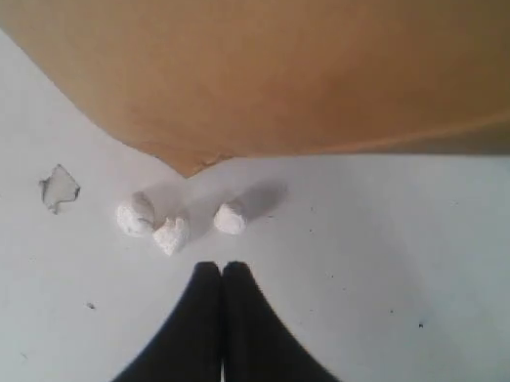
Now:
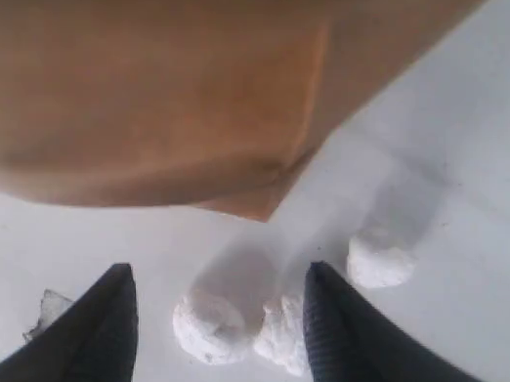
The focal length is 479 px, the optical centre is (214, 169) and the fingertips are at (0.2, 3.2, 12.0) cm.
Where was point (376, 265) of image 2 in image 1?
[228, 220]
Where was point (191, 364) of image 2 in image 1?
[117, 232]
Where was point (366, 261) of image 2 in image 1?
[224, 216]
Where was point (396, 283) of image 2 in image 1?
[233, 233]
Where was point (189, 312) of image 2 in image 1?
[130, 205]
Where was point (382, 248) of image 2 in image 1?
[235, 214]
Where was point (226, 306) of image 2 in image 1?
[148, 210]
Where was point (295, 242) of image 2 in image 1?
[196, 194]
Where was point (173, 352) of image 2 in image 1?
[110, 222]
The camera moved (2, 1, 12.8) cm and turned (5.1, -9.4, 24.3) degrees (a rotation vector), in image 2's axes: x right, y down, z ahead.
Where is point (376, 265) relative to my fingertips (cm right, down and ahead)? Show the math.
Same point in image 1: (228, 220)
Lens distortion: small
With the camera's turn undone = (228, 220) rotated by (-5.1, 9.4, -24.3) degrees = (336, 237)
Disparity in x = 336 - 376 = -40 px
Pixels from centre = 336 - 214 = 122 px
Depth = (focal length · move right - pixels from centre · move ahead) / disparity = (479 · 2 - 122 · 12.8) / (-40) = (958 - 1561.6) / (-40) = -603.6 / (-40) = 15.1 cm
Right of the camera = (x - centre x) · depth / focal length = (376 - 214) · 15.1 / 479 = 5.1 cm
Down from the camera = (y - centre y) · depth / focal length = (265 - 169) · 15.1 / 479 = 3.0 cm
Offset = (right, down, depth) - fingertips = (5.1, 3.0, 15.1) - (0.2, 3.2, 12.0) = (4.9, -0.2, 3.1) cm
Is that point where the fingertips would close? no
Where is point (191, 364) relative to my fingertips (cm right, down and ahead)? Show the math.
Same point in image 1: (117, 232)
Lens distortion: small
With the camera's turn undone = (117, 232) rotated by (-5.1, 9.4, -24.3) degrees = (237, 292)
Disparity in y = 292 - 364 = -72 px
Pixels from centre = 292 - 169 = 123 px
Depth = (focal length · move down - pixels from centre · move ahead) / disparity = (479 · 1 - 123 · 12.8) / (-72) = (479 - 1574.4) / (-72) = -1095.4 / (-72) = 15.2 cm
Right of the camera = (x - centre x) · depth / focal length = (191 - 214) · 15.2 / 479 = -0.7 cm
Down from the camera = (y - centre y) · depth / focal length = (364 - 169) · 15.2 / 479 = 6.2 cm
Offset = (right, down, depth) - fingertips = (-0.7, 6.2, 15.2) - (0.2, 3.2, 12.0) = (-0.9, 3.0, 3.2) cm
Is that point where the fingertips would close? no
